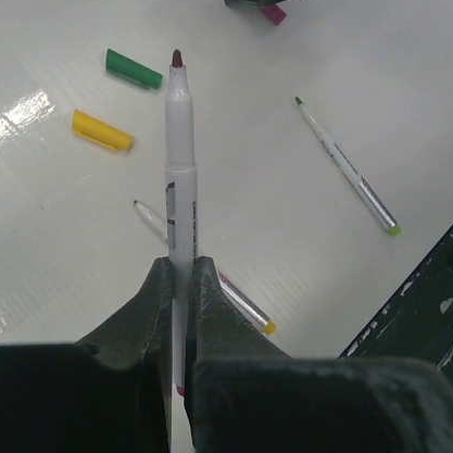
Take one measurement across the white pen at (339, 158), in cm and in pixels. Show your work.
True span ≈ 13.5 cm
Opposite edges: (295, 100), (397, 234)
Apparent span = √((397 − 295)² + (234 − 100)²) = 168 px
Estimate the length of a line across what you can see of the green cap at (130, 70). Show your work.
True span ≈ 4.1 cm
Opposite edges: (105, 58), (160, 86)
Apparent span = √((160 − 105)² + (86 − 58)²) = 62 px
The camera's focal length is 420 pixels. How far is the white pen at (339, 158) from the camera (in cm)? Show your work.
Depth = focal length × true span / apparent span = 420 × 13.5 / 168 = 33.8 cm
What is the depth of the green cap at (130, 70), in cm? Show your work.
Depth = focal length × true span / apparent span = 420 × 4.1 / 62 = 27.8 cm
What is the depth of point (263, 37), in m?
0.338
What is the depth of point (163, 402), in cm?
7.6
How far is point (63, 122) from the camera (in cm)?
28.0
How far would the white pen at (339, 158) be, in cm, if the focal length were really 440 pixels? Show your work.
Depth = focal length × true span / apparent span = 440 × 13.5 / 168 = 35.4 cm
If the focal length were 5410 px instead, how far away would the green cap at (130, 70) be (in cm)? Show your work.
Depth = focal length × true span / apparent span = 5410 × 4.1 / 62 = 357.8 cm
